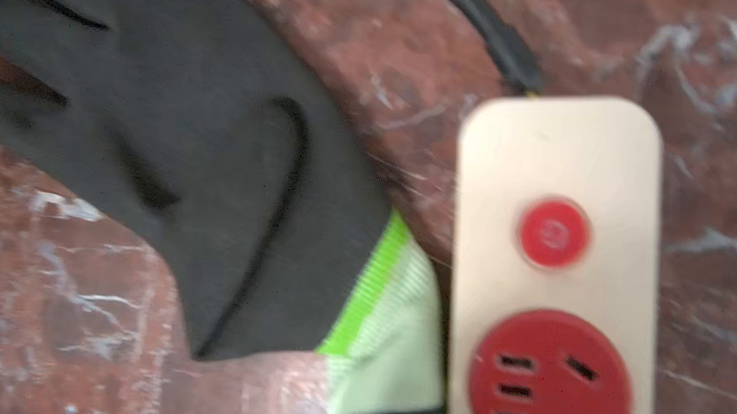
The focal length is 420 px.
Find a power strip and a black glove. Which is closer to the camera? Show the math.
Power strip: pixel (558, 169), depth ≈ 10.1 cm
Black glove: pixel (192, 130), depth ≈ 14.8 cm
Compare the depths: 10.1 < 14.8
Closer: power strip
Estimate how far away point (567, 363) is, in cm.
9.9
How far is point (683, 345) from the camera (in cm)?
11.9
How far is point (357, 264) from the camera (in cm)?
12.8
